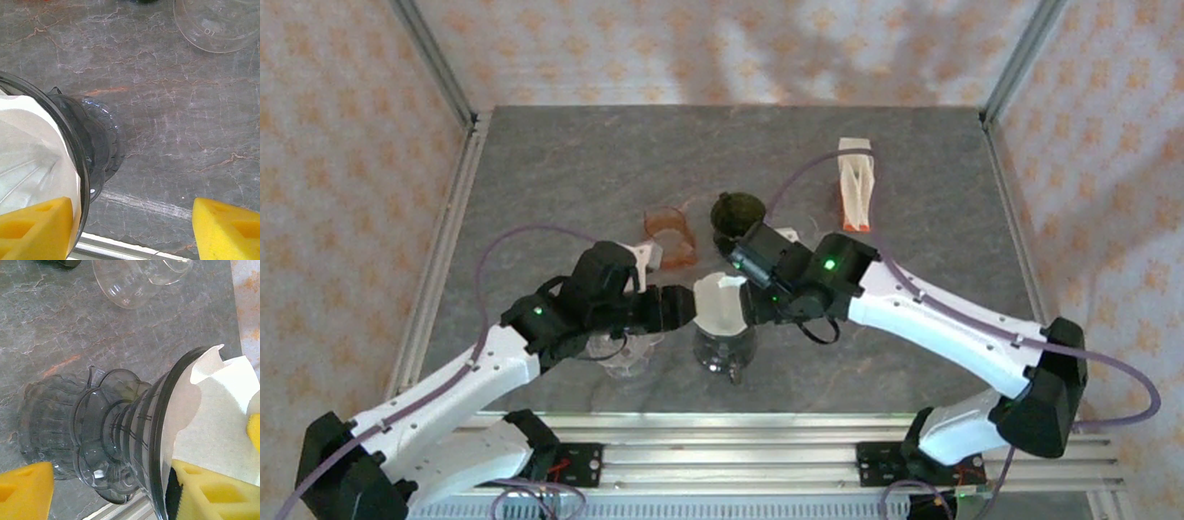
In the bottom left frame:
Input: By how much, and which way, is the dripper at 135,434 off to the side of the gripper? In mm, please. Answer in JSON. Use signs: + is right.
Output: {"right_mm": 13}
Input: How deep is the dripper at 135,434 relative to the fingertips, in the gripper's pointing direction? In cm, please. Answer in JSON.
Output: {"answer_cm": 1.6}
